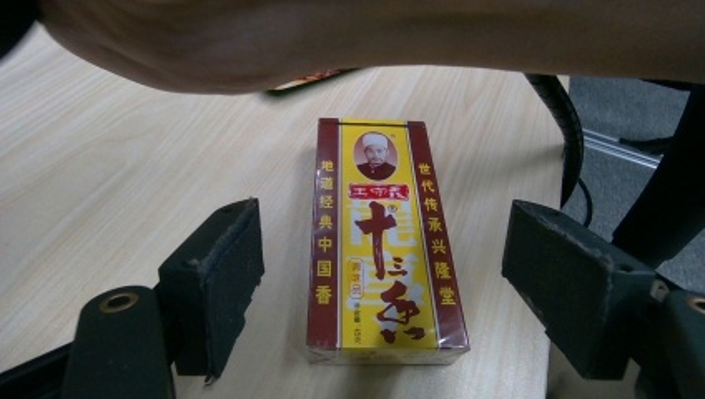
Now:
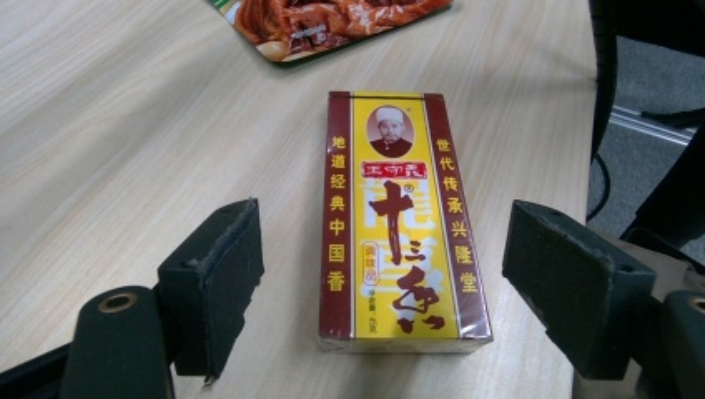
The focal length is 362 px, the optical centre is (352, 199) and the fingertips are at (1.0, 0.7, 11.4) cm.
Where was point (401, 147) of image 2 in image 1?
[385, 170]
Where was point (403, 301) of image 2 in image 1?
[386, 313]
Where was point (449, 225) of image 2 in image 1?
[430, 242]
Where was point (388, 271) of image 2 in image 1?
[373, 285]
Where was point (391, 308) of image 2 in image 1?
[375, 320]
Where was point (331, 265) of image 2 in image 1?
[319, 279]
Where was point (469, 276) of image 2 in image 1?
[448, 290]
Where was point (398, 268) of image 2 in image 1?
[381, 282]
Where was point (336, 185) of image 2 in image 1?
[325, 205]
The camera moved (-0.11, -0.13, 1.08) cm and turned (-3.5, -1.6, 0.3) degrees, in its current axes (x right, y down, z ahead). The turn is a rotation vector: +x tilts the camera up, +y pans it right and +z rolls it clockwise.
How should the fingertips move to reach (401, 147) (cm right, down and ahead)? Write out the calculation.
Same point in image 1: (385, 170)
Lens distortion: small
With the camera's turn undone = (385, 170) rotated by (3.5, 1.6, -0.3) degrees = (395, 147)
Disparity in x = 395 - 401 = -6 px, too small to triangulate
Depth by eye ~ 16.2 cm
Right of the camera = (x - centre x) * depth / focal length = (401 - 352) * 16.2 / 362 = 2.2 cm
Down from the camera = (y - centre y) * depth / focal length = (147 - 199) * 16.2 / 362 = -2.3 cm
From the fingertips = (right, down, depth) - fingertips = (2.2, -2.3, 16.2) - (1.0, 0.7, 11.4) = (1.2, -3.0, 4.8) cm
Would closing now pinch that exact spot? no
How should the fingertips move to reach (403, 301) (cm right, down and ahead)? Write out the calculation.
Same point in image 1: (386, 313)
Lens distortion: small
With the camera's turn undone = (386, 313) rotated by (3.5, 1.6, -0.3) degrees = (396, 289)
Disparity in y = 289 - 301 = -12 px
Pixels from centre = 289 - 199 = 90 px
Depth = (focal length * move down - pixels from centre * move ahead) / disparity = (362 * (-0.13) - 90 * 1.08) / (-12) = (-47.06 - 97.2) / (-12) = -144.26 / (-12) = 12.0 cm
Right of the camera = (x - centre x) * depth / focal length = (403 - 352) * 12.0 / 362 = 1.7 cm
Down from the camera = (y - centre y) * depth / focal length = (301 - 199) * 12.0 / 362 = 3.4 cm
From the fingertips = (right, down, depth) - fingertips = (1.7, 3.4, 12.0) - (1.0, 0.7, 11.4) = (0.7, 2.7, 0.6) cm
Would closing now pinch that exact spot? no
